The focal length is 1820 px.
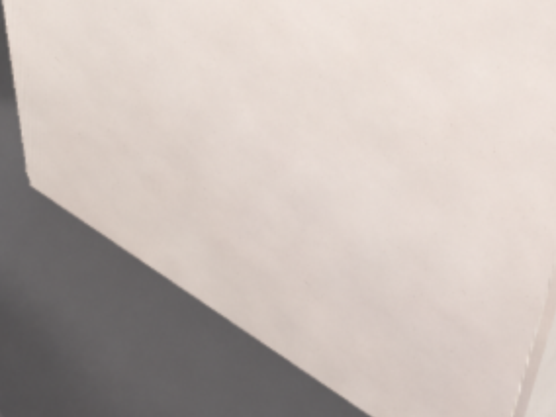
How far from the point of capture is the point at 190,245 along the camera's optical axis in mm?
919

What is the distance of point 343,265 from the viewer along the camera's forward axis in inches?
32.83

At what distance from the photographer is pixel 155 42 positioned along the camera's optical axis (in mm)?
807

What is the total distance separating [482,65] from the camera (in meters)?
0.669

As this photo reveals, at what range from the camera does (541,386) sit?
823 mm

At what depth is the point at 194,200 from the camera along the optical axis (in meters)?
0.884

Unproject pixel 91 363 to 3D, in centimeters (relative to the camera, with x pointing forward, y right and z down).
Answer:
(93.2, -9.6, 7.9)

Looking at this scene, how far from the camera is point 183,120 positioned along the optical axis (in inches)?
33.00

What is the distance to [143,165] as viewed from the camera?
0.893 m

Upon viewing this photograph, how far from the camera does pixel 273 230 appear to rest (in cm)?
85.4
